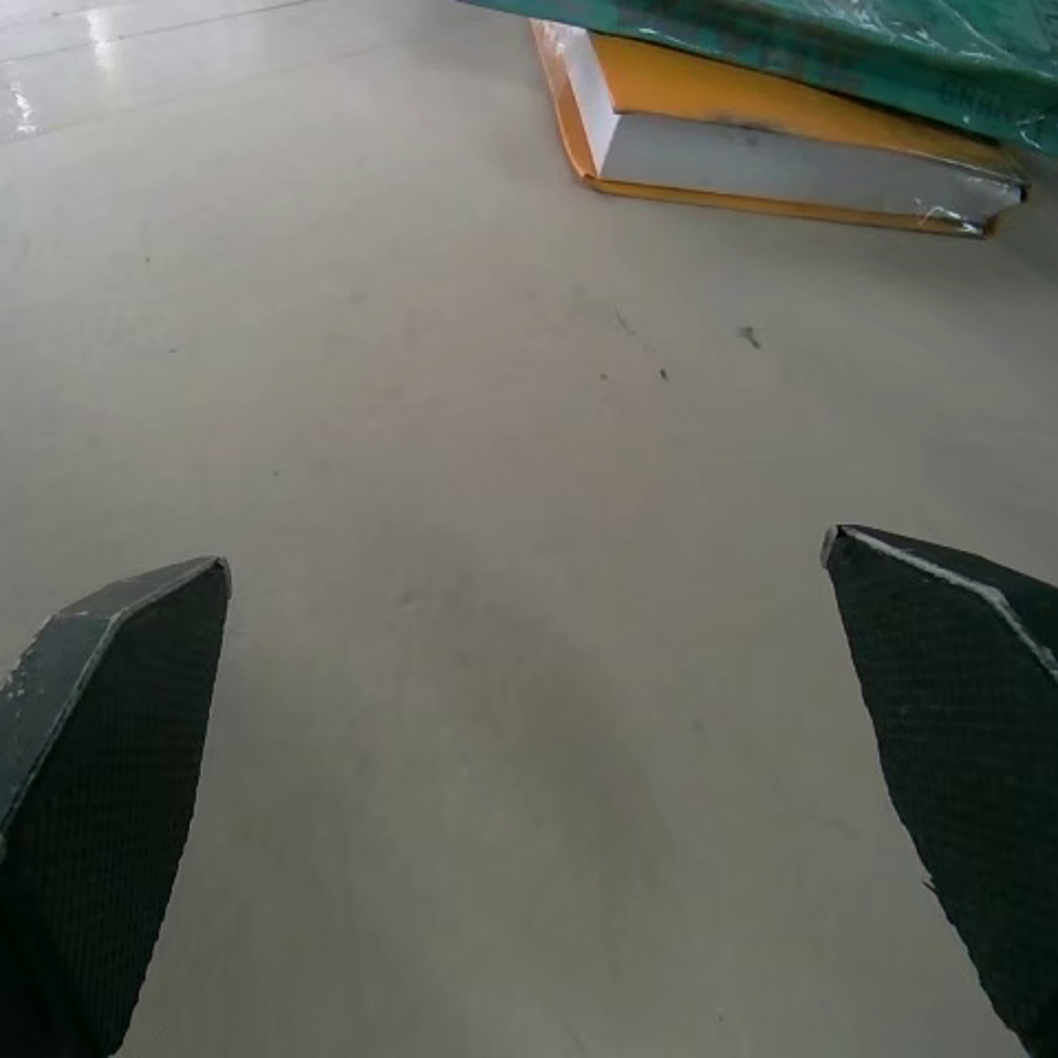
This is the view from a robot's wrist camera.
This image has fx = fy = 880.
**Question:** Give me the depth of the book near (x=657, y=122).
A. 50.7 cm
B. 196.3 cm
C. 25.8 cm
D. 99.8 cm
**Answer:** C

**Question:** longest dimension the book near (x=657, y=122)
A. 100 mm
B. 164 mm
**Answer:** B

